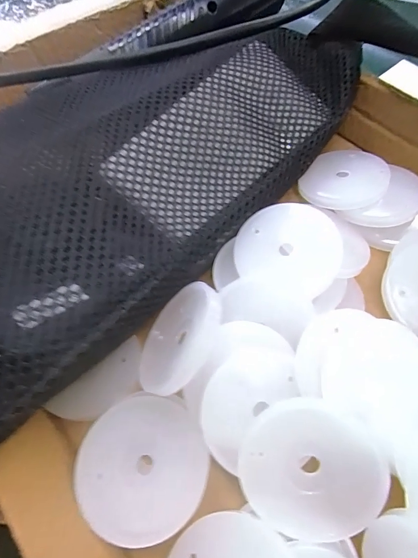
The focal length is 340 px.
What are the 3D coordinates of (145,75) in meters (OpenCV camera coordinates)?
(-0.038, -0.121, 0.203)

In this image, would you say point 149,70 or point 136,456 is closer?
point 136,456

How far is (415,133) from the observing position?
202 millimetres

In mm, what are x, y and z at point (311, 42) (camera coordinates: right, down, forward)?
(67, -155, 222)

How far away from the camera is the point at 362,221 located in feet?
0.631

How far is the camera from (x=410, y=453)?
0.118 metres

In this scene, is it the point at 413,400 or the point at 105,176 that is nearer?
the point at 413,400

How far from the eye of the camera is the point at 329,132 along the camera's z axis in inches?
7.96

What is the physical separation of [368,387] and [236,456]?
0.058 meters

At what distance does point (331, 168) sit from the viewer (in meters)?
0.212

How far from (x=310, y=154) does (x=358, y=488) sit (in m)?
0.166

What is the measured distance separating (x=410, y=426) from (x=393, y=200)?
0.409 feet

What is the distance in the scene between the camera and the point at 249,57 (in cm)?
20.3

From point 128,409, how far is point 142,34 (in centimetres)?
24.7

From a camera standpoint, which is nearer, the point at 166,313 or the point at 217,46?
the point at 166,313

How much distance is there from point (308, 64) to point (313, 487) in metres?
0.236

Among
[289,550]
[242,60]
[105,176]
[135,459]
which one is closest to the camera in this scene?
[289,550]

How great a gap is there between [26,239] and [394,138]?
0.218 m

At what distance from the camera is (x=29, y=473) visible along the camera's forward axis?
0.415ft

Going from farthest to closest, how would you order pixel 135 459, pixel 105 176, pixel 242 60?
pixel 242 60 > pixel 105 176 > pixel 135 459

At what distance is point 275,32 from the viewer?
0.716 feet

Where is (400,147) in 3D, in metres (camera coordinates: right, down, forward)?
(0.119, -0.082, 0.212)

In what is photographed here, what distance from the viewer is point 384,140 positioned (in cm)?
21.8
